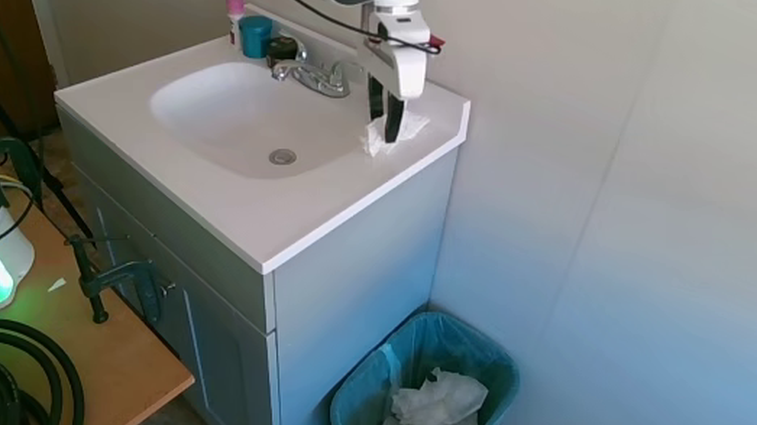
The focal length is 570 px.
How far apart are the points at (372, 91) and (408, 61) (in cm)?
16.0
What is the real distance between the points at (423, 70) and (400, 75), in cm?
3.6
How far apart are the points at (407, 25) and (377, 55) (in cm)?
9.8
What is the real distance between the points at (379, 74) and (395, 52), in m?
0.09
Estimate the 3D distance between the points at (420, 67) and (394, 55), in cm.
4.2
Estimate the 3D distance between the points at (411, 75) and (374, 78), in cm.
13.9
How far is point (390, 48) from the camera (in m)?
0.81
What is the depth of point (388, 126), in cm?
90.7
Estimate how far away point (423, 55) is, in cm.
81.3
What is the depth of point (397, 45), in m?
0.81
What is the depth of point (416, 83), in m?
0.82
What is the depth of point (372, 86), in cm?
95.6
